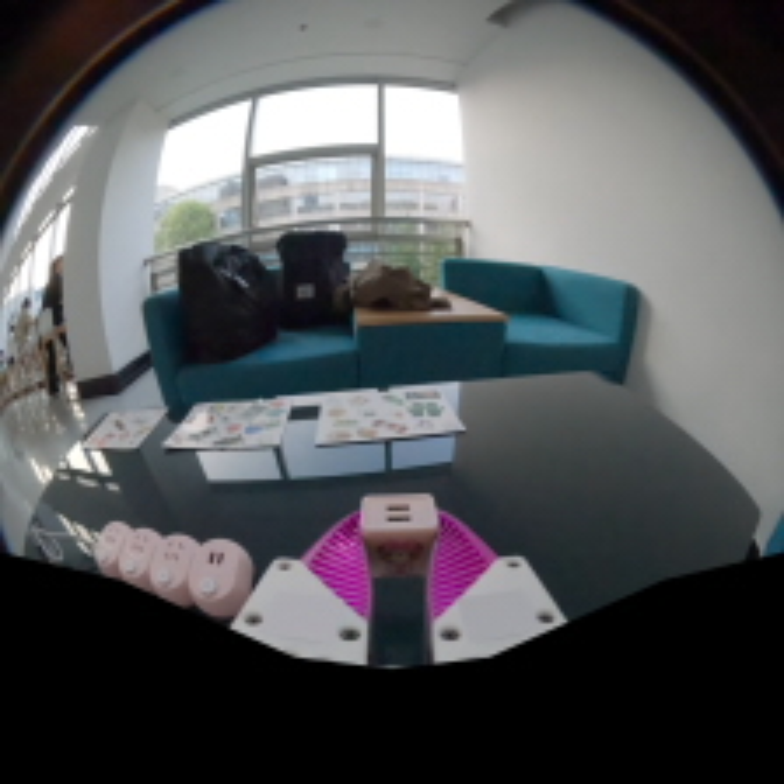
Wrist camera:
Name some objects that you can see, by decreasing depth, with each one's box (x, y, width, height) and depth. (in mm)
1. teal sofa: [144, 259, 493, 161]; 1352 mm
2. black backpack: [276, 231, 70, 98]; 1166 mm
3. brown bag: [346, 259, 98, 53]; 906 mm
4. wooden side table: [354, 290, 154, 98]; 886 mm
5. black backpack: [178, 242, 102, 122]; 812 mm
6. sticker sheet: [315, 388, 151, 56]; 472 mm
7. sticker sheet: [164, 399, 126, 53]; 458 mm

